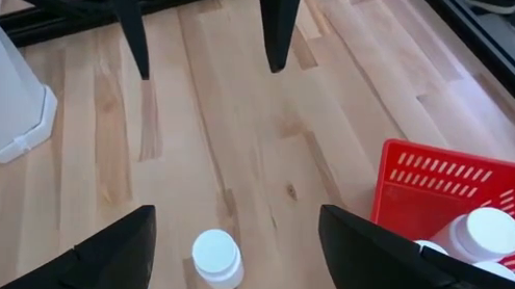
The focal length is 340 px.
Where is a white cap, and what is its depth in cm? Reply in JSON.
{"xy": [491, 234], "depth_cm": 24.4}
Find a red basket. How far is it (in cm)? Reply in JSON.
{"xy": [438, 183], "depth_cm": 32.7}
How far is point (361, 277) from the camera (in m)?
0.083
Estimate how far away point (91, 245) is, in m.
0.076
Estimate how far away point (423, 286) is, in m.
0.062
